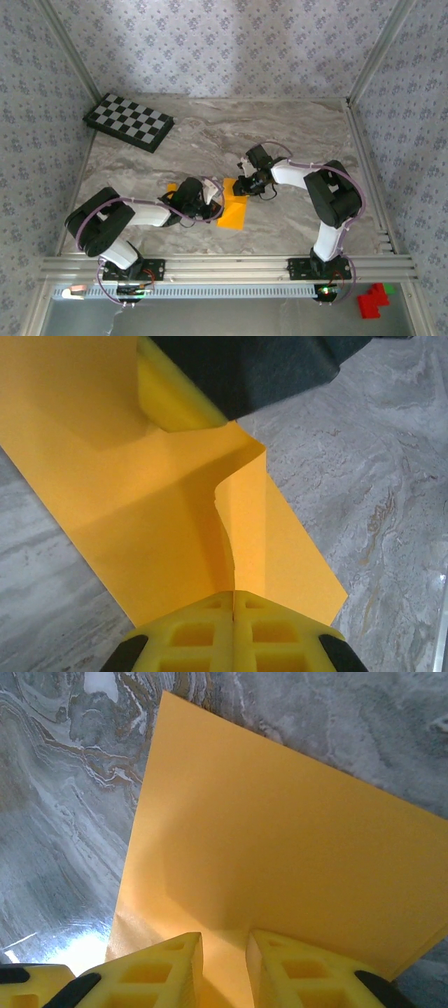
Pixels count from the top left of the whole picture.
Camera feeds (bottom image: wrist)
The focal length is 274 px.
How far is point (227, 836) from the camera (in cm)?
8.7
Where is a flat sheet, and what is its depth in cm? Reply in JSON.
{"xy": [280, 832], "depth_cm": 7.7}
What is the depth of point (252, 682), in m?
0.07
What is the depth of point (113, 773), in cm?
11.2
